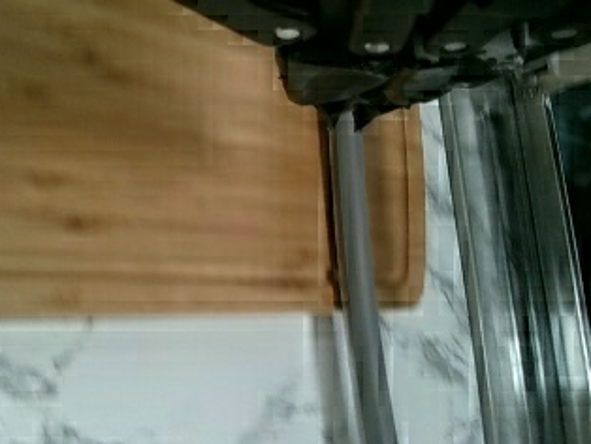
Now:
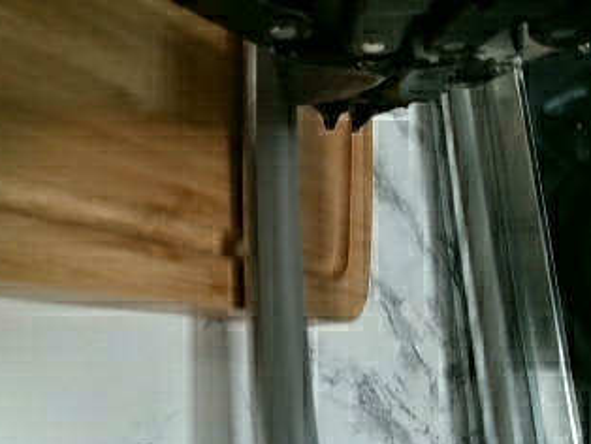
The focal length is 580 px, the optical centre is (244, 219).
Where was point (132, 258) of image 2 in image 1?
[280, 294]
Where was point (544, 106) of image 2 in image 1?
[580, 114]
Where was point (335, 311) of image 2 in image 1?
[400, 304]
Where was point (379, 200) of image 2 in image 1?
[436, 214]
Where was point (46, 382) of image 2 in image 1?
[243, 358]
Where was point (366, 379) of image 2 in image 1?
[429, 342]
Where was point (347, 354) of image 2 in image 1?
[414, 327]
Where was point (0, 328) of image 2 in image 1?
[221, 333]
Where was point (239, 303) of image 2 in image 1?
[339, 306]
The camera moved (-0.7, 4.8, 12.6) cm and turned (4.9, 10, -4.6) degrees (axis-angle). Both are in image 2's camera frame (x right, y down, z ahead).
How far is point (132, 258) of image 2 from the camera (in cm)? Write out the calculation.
Match in image 1: (280, 294)
Lens distortion: small
With the camera's turn undone = (280, 294) rotated by (-4.9, -10, 4.6) degrees = (170, 344)
Shift in y = 344 - 258 = 86 px
Pixels from centre = 344 - 219 = 125 px
Depth = (focal length × move down - pixels from centre × move ahead) / shift = (580 × 4.8 - 125 × 12.6) / 86 = (2784 - 1575) / 86 = 1209 / 86 = 14.1 cm
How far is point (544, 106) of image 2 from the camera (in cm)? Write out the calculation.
Match in image 1: (580, 114)
Lens distortion: small
With the camera's turn undone = (580, 114) rotated by (-4.9, -10, 4.6) degrees = (458, 192)
Shift in x = 458 - 544 = -86 px
Pixels from centre = 458 - 244 = 214 px
Depth = (focal length × move right - pixels from centre × move ahead) / shift = (580 × (-0.7) - 214 × 12.6) / (-86) = (-406 - 2696.4) / (-86) = -3102.4 / (-86) = 36.1 cm
